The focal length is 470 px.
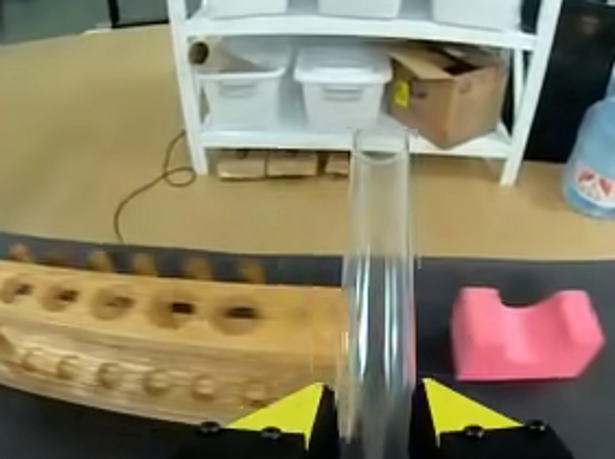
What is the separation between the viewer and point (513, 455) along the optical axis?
69 millimetres

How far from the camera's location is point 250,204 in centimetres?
158.2

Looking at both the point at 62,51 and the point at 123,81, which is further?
the point at 62,51

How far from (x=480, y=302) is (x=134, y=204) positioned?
1.557 m

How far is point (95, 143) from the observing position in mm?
1940

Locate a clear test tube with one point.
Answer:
(379,237)

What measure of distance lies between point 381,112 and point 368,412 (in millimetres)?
1605

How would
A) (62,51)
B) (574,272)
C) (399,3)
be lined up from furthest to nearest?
(62,51), (399,3), (574,272)

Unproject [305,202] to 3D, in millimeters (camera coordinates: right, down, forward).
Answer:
(-8, -93, 1578)

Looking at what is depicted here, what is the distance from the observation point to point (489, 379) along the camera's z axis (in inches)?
9.74

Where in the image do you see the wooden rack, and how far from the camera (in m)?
(136, 333), 0.184 m

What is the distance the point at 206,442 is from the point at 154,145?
6.423 ft

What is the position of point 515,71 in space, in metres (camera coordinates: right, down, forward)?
(0.716, -0.565, 1.442)

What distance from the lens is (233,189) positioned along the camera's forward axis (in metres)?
1.645

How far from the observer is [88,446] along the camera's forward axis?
22.5cm

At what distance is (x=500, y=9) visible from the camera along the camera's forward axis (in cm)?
114.8

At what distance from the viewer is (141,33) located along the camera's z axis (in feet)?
9.620

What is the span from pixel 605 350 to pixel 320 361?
0.685 feet

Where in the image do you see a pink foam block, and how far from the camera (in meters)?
(526,333), 0.246 meters
